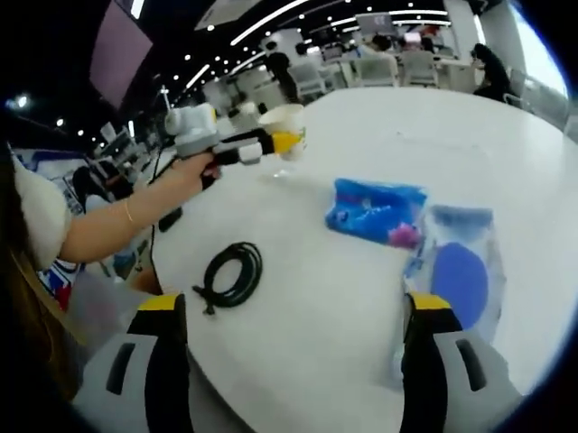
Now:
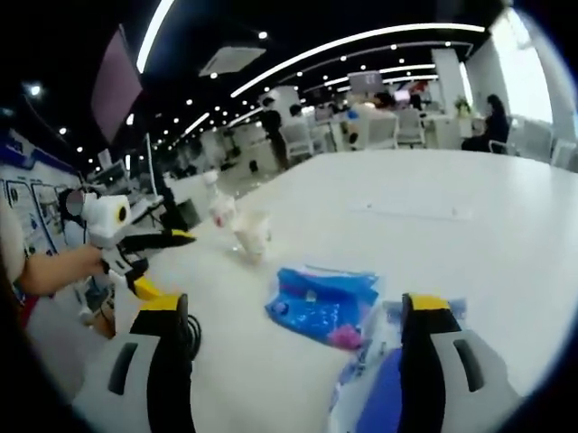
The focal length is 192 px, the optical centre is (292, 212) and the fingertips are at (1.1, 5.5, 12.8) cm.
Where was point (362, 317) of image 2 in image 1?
[415, 218]
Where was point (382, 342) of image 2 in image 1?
[433, 239]
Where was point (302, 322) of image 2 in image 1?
[363, 225]
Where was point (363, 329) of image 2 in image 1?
[418, 227]
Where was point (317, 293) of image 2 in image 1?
[371, 200]
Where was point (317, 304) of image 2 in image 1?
[373, 209]
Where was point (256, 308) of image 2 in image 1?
[314, 222]
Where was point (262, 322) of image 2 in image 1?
[322, 232]
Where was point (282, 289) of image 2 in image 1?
[338, 199]
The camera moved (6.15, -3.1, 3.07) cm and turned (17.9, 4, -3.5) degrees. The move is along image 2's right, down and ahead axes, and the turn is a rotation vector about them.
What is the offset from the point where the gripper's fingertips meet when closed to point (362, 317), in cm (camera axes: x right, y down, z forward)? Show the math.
Match in image 1: (415, 218)
Lens distortion: too large to triangulate
Depth ≈ 16.6 cm
Right of the camera ≈ 7.1 cm
Down from the camera ≈ 10.7 cm
From the fingertips = (right, down, depth) − fingertips = (7.1, 10.7, 16.6) − (1.1, 5.5, 12.8) = (6.0, 5.2, 3.8) cm
Between the fingers? no
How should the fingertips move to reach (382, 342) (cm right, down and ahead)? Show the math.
Match in image 1: (433, 239)
Lens distortion: too large to triangulate
Depth ≈ 14.2 cm
Right of the camera ≈ 8.8 cm
Down from the camera ≈ 12.8 cm
From the fingertips = (right, down, depth) − fingertips = (8.8, 12.8, 14.2) − (1.1, 5.5, 12.8) = (7.7, 7.3, 1.4) cm
Between the fingers? no
